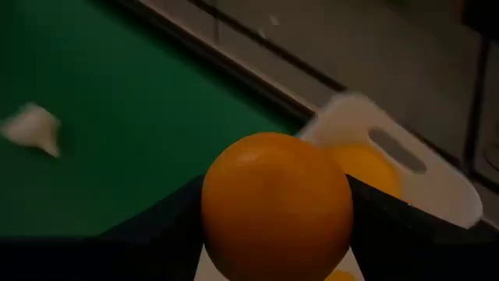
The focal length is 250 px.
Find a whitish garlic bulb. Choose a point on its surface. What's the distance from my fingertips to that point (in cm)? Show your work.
Where the fingertips would meet: at (276, 185), depth ≈ 10.9 cm
Whitish garlic bulb: at (30, 128), depth ≈ 19.9 cm
Forward = object depth − fingertip depth = 19.9 − 10.9 = 9.0 cm
Right of the fingertips ≈ -18.7 cm
Down from the fingertips ≈ -2.9 cm
Total distance = √(forward² + right² + down²) = √(9.0² + (-18.7)² + (-2.9)²) = 21.0 cm
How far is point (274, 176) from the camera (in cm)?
7.5
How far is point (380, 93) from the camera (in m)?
1.541
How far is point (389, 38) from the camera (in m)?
1.821
